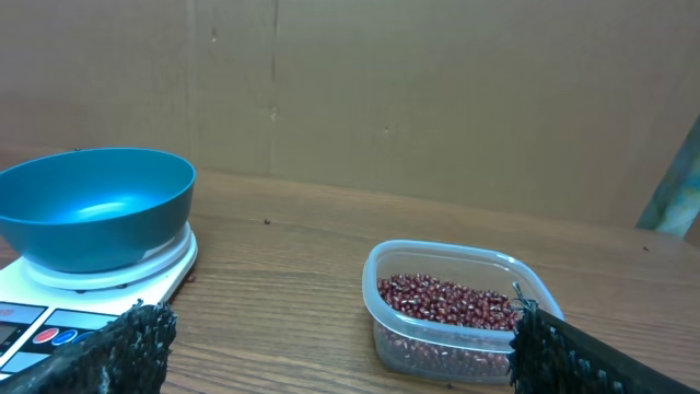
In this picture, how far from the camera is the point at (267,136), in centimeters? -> Roughly 61.2 centimeters
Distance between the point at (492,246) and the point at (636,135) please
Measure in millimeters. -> Roughly 313 millimeters
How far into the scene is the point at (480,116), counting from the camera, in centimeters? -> Roughly 57.1 centimeters
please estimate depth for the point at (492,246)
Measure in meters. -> Roughly 0.505 meters
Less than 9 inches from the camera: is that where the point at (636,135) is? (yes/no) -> No
